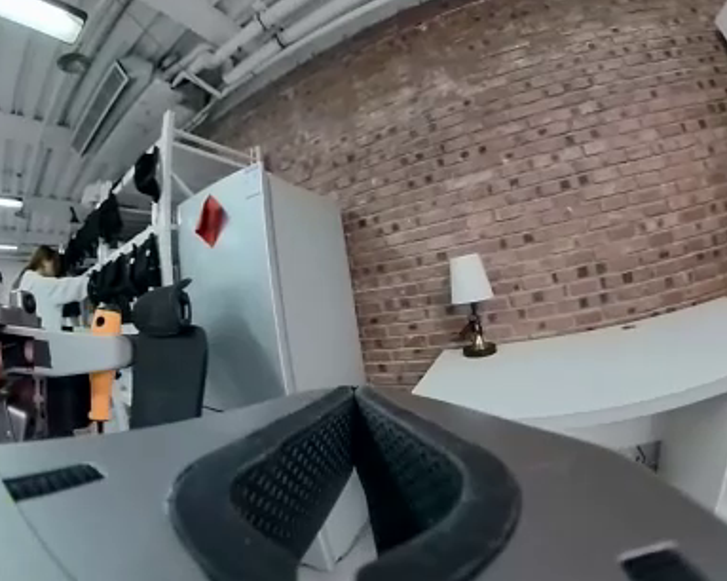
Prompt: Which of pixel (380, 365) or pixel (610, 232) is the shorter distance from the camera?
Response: pixel (610, 232)

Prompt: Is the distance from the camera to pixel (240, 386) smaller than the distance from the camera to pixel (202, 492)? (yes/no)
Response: no

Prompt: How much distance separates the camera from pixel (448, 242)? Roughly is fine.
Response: around 1244 millimetres

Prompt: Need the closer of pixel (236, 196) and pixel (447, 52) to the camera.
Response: pixel (236, 196)

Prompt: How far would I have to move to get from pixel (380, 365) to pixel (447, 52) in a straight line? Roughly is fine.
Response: around 1638 millimetres

